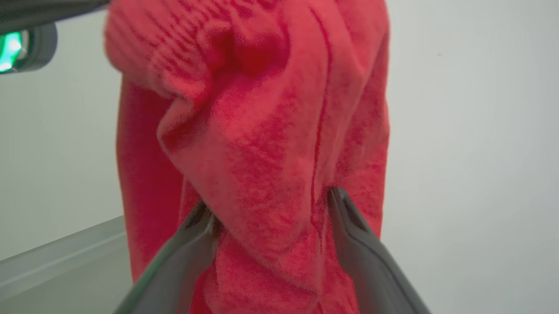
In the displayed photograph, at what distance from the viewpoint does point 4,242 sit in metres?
0.560

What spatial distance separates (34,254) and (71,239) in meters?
0.081

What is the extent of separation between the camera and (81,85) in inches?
22.37

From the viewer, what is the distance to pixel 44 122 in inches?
21.28

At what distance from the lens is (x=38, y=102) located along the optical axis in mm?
523

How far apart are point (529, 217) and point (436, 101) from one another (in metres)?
0.230

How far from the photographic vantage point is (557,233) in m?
0.375

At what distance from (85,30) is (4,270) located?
1.936 ft

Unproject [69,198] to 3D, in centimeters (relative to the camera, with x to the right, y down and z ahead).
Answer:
(-52.4, 10.4, 63.5)

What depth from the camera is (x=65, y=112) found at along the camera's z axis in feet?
1.851

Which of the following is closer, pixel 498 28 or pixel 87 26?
pixel 498 28

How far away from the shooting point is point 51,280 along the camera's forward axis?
2.017ft

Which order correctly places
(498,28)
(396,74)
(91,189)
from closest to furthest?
1. (498,28)
2. (396,74)
3. (91,189)

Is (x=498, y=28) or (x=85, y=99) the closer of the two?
(x=498, y=28)

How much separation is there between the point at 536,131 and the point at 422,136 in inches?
6.11

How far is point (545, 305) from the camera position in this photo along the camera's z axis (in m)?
0.405

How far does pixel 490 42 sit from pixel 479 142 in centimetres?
15.1

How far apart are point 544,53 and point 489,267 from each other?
0.355 metres

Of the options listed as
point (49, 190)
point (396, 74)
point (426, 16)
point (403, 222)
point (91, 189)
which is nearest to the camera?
point (426, 16)

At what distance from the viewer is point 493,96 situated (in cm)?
38.4

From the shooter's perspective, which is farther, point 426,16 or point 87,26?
point 87,26

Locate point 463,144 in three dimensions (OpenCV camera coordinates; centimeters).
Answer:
(30.5, -2.0, 42.8)

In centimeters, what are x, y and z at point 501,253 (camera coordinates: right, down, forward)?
(37.9, 16.4, 43.1)
